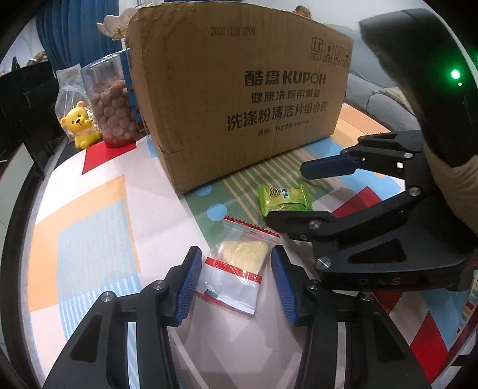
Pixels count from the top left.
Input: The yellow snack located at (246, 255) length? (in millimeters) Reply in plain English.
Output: The real-world length of the yellow snack located at (246, 255) comes to approximately 31 mm.
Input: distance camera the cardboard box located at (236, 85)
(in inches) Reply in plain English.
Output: In this image, the depth of the cardboard box located at (236, 85) is roughly 4.4 in.
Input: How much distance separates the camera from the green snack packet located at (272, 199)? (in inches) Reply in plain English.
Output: The camera sees the green snack packet located at (272, 199) at a depth of 5.7 in.
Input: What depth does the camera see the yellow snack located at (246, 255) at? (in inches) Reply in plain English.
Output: The depth of the yellow snack located at (246, 255) is 4.5 in.
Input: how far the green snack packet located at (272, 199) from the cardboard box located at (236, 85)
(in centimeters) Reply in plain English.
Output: distance from the green snack packet located at (272, 199) to the cardboard box located at (236, 85) is roughly 9.1 cm
